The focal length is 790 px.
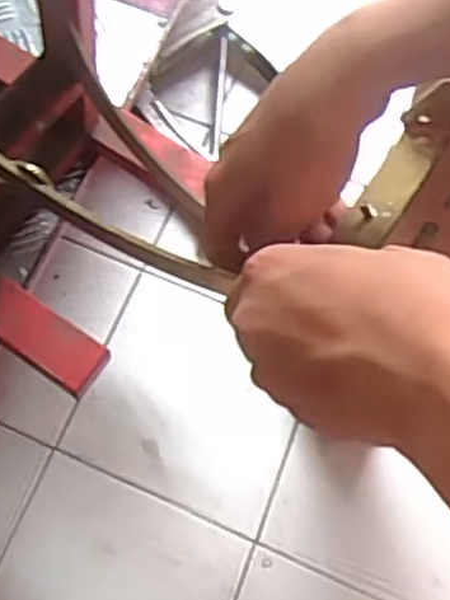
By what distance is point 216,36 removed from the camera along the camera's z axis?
2.948 feet

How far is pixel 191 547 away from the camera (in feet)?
2.386

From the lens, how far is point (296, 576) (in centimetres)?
73.0

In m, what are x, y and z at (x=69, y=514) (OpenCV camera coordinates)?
(-0.139, 0.188, 0.723)

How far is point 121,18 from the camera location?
72.8 cm

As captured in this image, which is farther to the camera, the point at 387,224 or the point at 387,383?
the point at 387,224

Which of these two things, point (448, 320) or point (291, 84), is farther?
point (291, 84)

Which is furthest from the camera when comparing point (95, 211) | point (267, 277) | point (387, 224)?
point (95, 211)

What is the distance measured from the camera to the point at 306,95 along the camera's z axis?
0.330 meters

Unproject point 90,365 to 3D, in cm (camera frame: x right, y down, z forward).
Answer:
(-9.5, 4.5, 56.5)

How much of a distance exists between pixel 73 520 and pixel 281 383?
0.468 meters

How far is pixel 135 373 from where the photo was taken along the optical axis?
2.536ft

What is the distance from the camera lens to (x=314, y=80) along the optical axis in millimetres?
328

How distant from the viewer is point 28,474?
728 mm

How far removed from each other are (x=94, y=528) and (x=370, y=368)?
50.9 cm

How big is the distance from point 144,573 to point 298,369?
0.475 m

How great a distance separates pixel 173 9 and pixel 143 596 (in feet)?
1.738

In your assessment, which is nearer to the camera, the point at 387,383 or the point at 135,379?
the point at 387,383

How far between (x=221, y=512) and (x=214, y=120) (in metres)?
0.430

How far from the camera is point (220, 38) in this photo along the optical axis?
2.958 ft

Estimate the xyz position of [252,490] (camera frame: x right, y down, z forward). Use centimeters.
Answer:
(2.3, 16.9, 75.2)

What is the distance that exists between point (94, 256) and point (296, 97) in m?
0.507

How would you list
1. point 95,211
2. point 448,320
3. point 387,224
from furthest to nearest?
point 95,211 → point 387,224 → point 448,320
